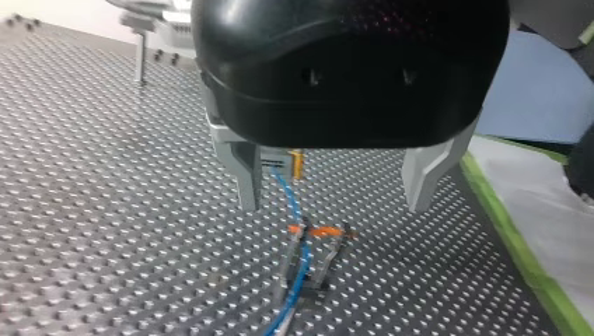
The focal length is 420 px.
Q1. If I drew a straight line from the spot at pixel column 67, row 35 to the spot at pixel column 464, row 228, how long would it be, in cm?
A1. Roughly 72.9 centimeters.

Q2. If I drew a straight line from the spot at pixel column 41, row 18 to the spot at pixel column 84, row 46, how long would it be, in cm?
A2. Roughly 13.2 centimeters.

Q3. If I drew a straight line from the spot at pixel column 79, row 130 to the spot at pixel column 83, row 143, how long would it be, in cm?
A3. Roughly 2.7 centimeters.

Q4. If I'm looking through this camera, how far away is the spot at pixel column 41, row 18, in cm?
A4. That's 77.5 centimeters.

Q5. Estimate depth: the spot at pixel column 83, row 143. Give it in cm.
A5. Maybe 51.2 centimeters.

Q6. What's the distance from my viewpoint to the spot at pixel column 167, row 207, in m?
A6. The camera is 0.461 meters from the spot at pixel column 167, row 207.

